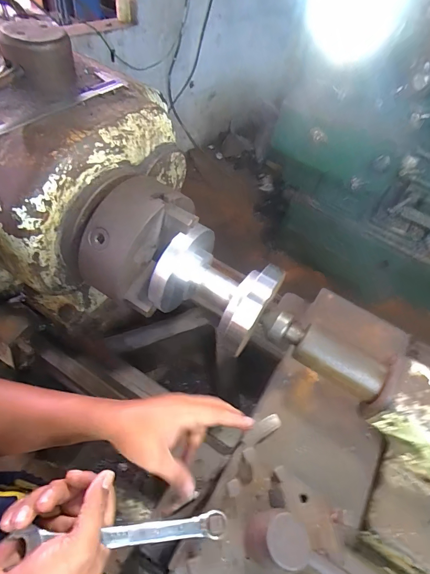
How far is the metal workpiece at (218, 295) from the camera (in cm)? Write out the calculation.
Edges: (161, 255), (262, 314)
Physical size parallel to the image plane ≈ 19.9 cm
Size in the image = √((262 - 161)² + (314 - 255)²) = 117 px
Focal length ≈ 340 px
Distance = focal length × physical size / size in the image = 340 × 19.9 / 117 = 57.8 cm
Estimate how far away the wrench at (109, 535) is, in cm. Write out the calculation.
Edges: (9, 537), (226, 520)
Physical size parallel to the image plane ≈ 19.9 cm
Size in the image = √((226 - 9)² + (537 - 520)²) = 218 px
Distance = focal length × physical size / size in the image = 340 × 19.9 / 218 = 31.0 cm
